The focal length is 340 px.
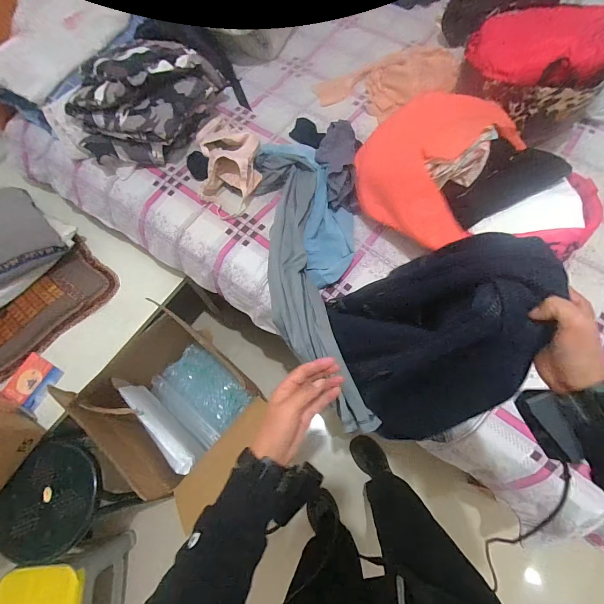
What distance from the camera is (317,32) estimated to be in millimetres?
1267

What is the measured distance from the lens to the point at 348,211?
0.919 meters

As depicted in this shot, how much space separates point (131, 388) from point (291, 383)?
0.900 meters

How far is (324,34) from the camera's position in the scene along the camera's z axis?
1249 mm

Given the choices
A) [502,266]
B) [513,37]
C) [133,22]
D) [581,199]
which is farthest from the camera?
[133,22]

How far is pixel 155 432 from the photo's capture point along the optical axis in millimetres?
979

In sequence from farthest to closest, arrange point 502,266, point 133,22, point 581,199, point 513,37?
point 133,22 > point 513,37 > point 581,199 > point 502,266

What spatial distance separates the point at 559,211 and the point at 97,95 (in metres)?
1.135

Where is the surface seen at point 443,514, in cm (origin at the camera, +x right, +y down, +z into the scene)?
(53.5, 80.1, 127.2)

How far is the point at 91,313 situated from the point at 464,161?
1.130 metres

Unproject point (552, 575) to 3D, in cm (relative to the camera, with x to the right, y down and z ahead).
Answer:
(88.8, 97.2, 119.8)

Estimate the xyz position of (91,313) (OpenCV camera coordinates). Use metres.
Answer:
(-0.671, 0.037, 1.080)

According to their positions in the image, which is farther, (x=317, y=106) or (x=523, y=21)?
(x=317, y=106)

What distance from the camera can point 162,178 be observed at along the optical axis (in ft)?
3.302

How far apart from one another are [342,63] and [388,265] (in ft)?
2.556

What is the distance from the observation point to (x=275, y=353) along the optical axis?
1488mm

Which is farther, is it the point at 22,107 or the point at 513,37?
the point at 22,107

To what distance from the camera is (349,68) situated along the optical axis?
1.142 metres

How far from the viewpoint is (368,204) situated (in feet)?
2.798

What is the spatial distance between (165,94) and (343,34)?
74.4cm

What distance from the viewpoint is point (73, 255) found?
1089mm

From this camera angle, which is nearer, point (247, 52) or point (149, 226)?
point (149, 226)

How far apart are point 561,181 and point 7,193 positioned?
1.455 metres
